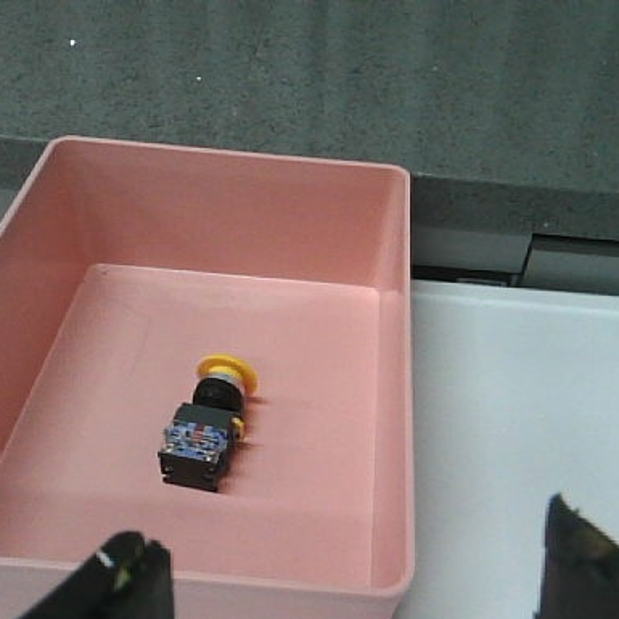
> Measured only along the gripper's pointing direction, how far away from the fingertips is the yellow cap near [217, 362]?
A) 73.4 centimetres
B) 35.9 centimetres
B
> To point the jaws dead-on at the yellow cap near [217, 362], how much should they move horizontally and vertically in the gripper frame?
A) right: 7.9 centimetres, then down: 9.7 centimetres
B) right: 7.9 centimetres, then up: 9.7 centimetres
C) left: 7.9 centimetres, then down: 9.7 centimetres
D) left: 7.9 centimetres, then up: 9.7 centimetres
C
